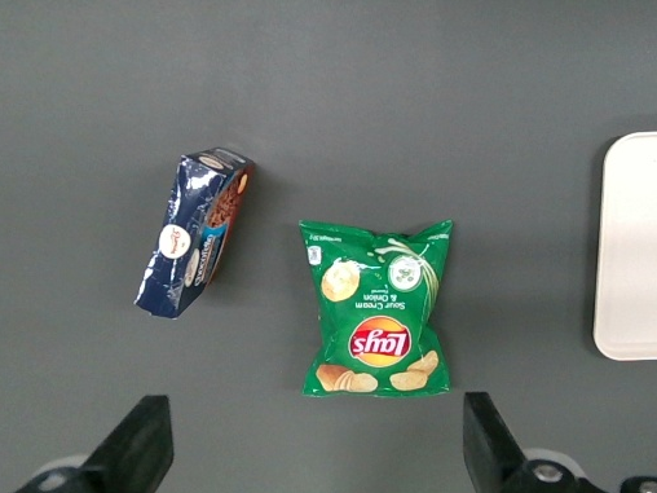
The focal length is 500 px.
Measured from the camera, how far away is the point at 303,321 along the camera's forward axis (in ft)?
1.954

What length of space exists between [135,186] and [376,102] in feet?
0.920

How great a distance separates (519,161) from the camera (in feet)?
1.752

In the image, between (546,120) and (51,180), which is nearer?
(546,120)

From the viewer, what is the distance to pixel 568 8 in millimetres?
496

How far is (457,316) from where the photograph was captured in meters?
0.582

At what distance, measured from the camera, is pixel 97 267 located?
0.585 metres

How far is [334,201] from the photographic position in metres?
0.557

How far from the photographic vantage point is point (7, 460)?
0.652 metres

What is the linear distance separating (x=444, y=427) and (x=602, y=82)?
43.9cm

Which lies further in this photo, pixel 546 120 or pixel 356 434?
pixel 356 434

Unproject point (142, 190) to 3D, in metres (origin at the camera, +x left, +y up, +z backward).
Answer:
(0.204, 0.062, -0.560)

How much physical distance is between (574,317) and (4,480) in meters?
0.740

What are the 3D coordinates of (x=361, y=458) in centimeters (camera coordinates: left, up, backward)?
(-4.2, -26.5, -63.0)

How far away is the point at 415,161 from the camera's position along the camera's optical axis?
54.1cm

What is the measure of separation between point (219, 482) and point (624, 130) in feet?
2.088

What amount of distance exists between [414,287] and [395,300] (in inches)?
0.95

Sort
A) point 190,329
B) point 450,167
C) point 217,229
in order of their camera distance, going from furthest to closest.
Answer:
point 190,329, point 450,167, point 217,229

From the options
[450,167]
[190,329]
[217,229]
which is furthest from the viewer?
[190,329]

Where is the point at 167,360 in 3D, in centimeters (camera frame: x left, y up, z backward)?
(19.2, -13.6, -61.1)

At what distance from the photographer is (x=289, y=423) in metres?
0.624

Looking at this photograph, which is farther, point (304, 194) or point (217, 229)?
point (304, 194)

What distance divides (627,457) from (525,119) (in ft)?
1.444
